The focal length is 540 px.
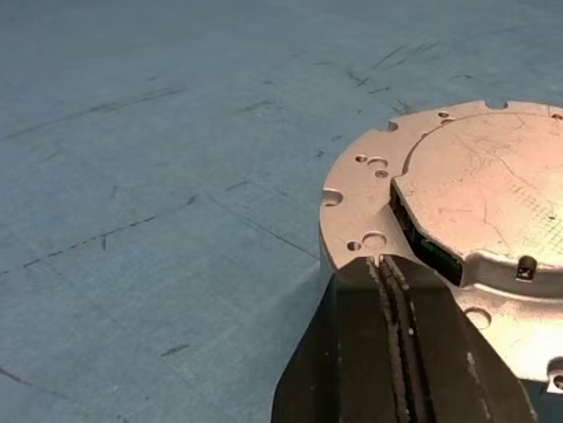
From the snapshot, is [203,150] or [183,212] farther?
[203,150]

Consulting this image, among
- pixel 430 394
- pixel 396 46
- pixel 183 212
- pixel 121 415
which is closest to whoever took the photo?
pixel 430 394

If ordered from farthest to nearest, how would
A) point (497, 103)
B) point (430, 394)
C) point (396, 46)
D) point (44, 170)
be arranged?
point (396, 46)
point (497, 103)
point (44, 170)
point (430, 394)

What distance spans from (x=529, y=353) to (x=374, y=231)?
0.04 meters

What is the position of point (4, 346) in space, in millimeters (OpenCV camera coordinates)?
(-70, 35, 143)

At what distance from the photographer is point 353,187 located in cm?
13.6

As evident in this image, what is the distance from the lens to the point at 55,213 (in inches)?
7.46

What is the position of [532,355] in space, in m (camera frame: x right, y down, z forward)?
(0.046, 0.026, 0.093)

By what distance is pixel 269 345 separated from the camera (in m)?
0.14

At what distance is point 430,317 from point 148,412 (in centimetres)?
7.8

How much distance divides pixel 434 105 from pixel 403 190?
0.14 m

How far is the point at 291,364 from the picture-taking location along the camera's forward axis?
0.234 feet

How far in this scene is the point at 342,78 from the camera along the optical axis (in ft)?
0.90

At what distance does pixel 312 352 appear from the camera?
2.88 inches

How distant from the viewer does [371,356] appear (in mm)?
67

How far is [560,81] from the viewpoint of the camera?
269 mm

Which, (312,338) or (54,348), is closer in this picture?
(312,338)

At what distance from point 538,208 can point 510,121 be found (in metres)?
0.04

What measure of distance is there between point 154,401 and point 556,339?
0.09 metres

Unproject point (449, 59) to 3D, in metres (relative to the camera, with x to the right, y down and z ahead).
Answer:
(0.094, -0.084, 0.295)

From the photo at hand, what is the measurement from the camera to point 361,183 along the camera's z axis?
0.14 metres

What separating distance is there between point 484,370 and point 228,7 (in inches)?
13.72

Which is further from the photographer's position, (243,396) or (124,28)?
(124,28)
